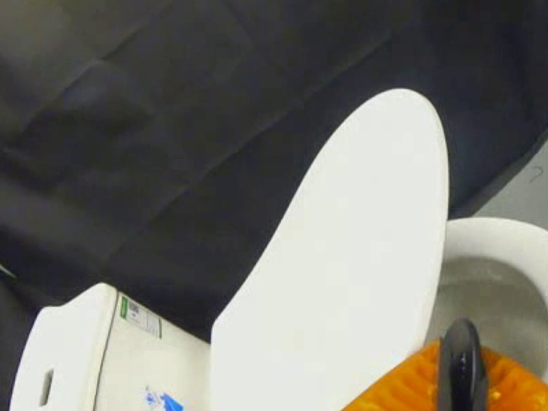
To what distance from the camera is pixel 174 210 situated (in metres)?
1.122

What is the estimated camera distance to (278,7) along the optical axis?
3.043ft

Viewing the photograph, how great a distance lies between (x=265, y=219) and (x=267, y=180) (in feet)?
0.401

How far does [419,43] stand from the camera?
3.241ft

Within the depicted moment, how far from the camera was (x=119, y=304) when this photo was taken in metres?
0.525

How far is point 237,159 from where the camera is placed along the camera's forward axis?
1078 millimetres

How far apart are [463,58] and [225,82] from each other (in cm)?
61.0

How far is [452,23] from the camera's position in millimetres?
975

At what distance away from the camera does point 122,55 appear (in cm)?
95.9

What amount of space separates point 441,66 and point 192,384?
98.2cm

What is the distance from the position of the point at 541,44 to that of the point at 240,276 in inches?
44.91

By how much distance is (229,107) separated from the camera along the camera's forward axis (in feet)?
3.351

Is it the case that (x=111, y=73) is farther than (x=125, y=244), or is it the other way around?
(x=125, y=244)

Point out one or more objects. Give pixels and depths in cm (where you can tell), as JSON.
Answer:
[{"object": "black cloth wall", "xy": [293, 19], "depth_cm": 94.2}, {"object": "toilet lid", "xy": [341, 273]}, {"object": "cistern", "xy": [95, 396]}]

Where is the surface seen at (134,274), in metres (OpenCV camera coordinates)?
(-0.397, 0.214, 1.185)

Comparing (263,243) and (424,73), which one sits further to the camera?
(263,243)

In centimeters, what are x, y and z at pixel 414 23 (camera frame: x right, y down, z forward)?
(31.2, -50.5, 96.5)

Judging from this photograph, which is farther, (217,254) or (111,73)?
(217,254)
